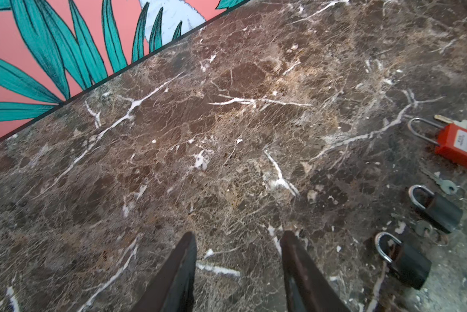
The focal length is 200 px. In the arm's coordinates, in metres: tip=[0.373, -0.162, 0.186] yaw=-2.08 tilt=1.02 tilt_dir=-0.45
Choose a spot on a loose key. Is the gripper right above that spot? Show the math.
Loose key: at (443, 185)
Where the gripper would land: (249, 252)
Error right in the picture ≈ 0.246 m
Error up in the picture ≈ 0.063 m
Picture right, in the arm's axes = (cos(yaw), sin(yaw)) = (cos(-2.08), sin(-2.08)) = (-0.487, -0.873)
Picture up, in the arm's axes = (-sin(yaw), cos(yaw)) = (0.873, -0.487)
Move = error right × picture right + error up × picture up = 0.246 × (-0.487, -0.873) + 0.063 × (0.873, -0.487) = (-0.065, -0.245) m
Goal = tip + move = (0.373, -0.162) + (-0.065, -0.245) = (0.308, -0.407) m
Distance to move = √((-0.065)² + (-0.245)²) = 0.253 m
Lined up (within 0.02 m)? 0.253 ≥ 0.02, so no
